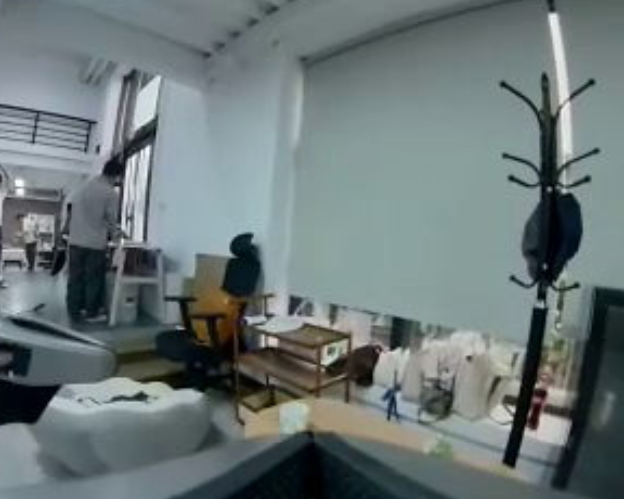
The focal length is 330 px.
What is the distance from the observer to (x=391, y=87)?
6.362 ft

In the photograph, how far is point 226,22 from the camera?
2450mm

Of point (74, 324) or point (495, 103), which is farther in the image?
point (74, 324)

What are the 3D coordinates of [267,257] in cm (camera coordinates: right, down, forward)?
(-32.0, 5.4, 234.0)

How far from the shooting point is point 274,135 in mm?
2352

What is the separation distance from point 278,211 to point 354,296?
33.20 inches

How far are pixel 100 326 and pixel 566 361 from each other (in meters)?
3.500

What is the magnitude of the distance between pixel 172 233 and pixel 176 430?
2514 millimetres

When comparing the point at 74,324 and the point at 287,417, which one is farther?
the point at 74,324

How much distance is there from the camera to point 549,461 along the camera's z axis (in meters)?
1.024

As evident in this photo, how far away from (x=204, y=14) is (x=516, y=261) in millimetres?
2863

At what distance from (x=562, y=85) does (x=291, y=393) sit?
2.333 metres

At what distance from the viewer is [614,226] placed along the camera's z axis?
1108 millimetres

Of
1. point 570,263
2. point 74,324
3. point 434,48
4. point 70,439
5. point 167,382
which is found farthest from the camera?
point 74,324

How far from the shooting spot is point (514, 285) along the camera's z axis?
140.7 cm

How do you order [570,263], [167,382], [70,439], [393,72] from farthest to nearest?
[167,382]
[393,72]
[570,263]
[70,439]

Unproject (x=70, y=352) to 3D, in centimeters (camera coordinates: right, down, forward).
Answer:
(-16.4, 6.7, 18.6)

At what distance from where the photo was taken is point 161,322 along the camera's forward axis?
3.008 metres

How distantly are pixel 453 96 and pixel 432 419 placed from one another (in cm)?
170.2

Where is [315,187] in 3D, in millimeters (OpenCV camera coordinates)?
(23, -443, 2321)

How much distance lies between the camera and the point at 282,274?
242.4cm

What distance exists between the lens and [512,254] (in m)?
1.425

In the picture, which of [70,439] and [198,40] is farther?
[198,40]
